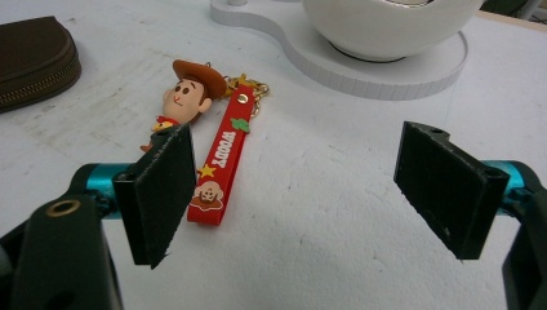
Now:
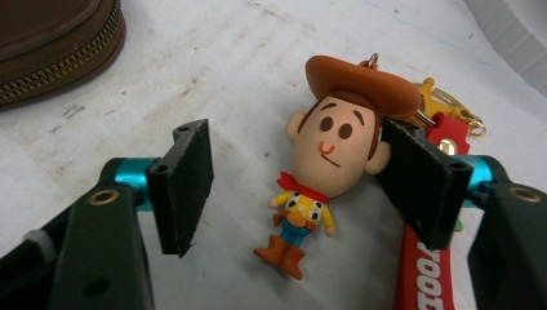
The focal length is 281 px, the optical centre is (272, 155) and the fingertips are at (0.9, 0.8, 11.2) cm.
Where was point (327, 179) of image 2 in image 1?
[176, 112]
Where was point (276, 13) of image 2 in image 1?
[170, 55]
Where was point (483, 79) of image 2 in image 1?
[280, 74]
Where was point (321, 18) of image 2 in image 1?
[196, 55]
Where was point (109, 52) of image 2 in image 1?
[70, 78]
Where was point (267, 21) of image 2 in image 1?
[165, 59]
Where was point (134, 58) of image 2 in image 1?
[86, 82]
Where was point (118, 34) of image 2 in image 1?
[76, 69]
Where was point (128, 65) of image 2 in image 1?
[82, 85]
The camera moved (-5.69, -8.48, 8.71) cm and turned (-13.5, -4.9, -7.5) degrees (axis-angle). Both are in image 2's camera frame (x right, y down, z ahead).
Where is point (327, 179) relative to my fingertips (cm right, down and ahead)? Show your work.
Same point in image 1: (176, 112)
Lens distortion: small
Corrected for the turn = (176, 112) rotated by (13.5, 4.9, 7.5) degrees = (207, 31)
Disparity in y = 31 - 179 = -148 px
Pixels from centre = 31 - 155 = -124 px
Depth = (focal length * move down - pixels from centre * move ahead) / disparity = (281 * (-8.48) - (-124) * 8.71) / (-148) = (-2382.88 - (-1080.04)) / (-148) = -1302.84 / (-148) = 8.8 cm
Right of the camera = (x - centre x) * depth / focal length = (327 - 272) * 8.8 / 281 = 1.7 cm
Down from the camera = (y - centre y) * depth / focal length = (179 - 155) * 8.8 / 281 = 0.8 cm
Offset = (right, down, depth) - fingertips = (1.7, 0.8, 8.8) - (0.9, 0.8, 11.2) = (0.8, 0.0, -2.4) cm
Is that point where the fingertips would close? yes
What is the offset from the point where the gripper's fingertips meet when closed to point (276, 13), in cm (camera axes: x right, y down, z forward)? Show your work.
Same point in image 1: (170, 55)
Lens distortion: small
Corrected for the turn = (170, 55) rotated by (13.5, 4.9, 7.5) degrees = (205, -37)
Disparity in x = 205 - 276 = -71 px
Pixels from centre = 205 - 272 = -67 px
Depth = (focal length * move right - pixels from centre * move ahead) / disparity = (281 * (-5.69) - (-67) * 8.71) / (-71) = (-1598.89 - (-583.57)) / (-71) = -1015.32 / (-71) = 14.3 cm
Right of the camera = (x - centre x) * depth / focal length = (276 - 272) * 14.3 / 281 = 0.2 cm
Down from the camera = (y - centre y) * depth / focal length = (13 - 155) * 14.3 / 281 = -7.2 cm
Offset = (right, down, depth) - fingertips = (0.2, -7.2, 14.3) - (0.9, 0.8, 11.2) = (-0.7, -8.0, 3.1) cm
Is that point where the fingertips would close? no
